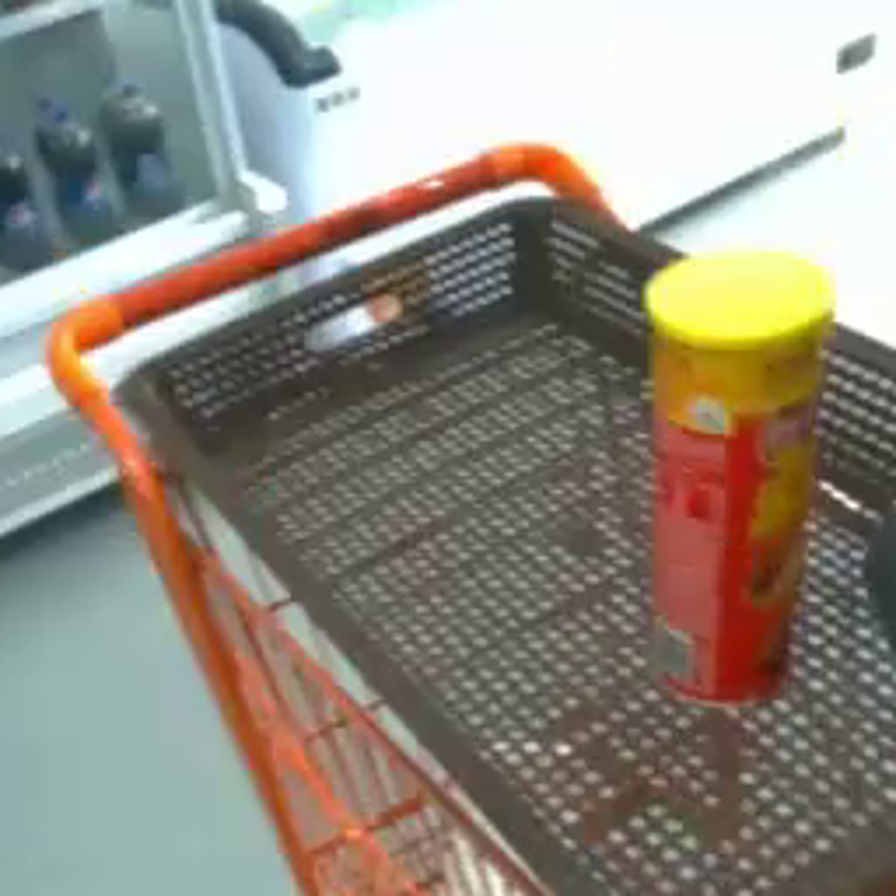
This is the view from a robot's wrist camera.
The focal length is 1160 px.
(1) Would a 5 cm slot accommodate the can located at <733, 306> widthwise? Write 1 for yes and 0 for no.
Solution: 0
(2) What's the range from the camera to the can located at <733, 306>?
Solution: 17.4 in.
